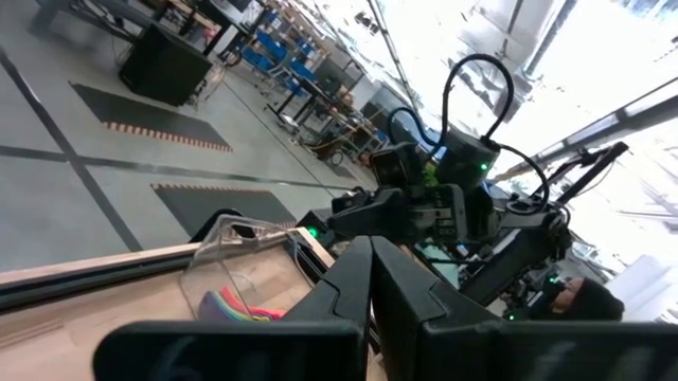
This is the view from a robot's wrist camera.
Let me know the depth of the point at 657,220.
4.02 m

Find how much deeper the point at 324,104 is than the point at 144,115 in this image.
2.69 m

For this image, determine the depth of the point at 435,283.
0.07 m

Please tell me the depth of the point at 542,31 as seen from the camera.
3.24 m

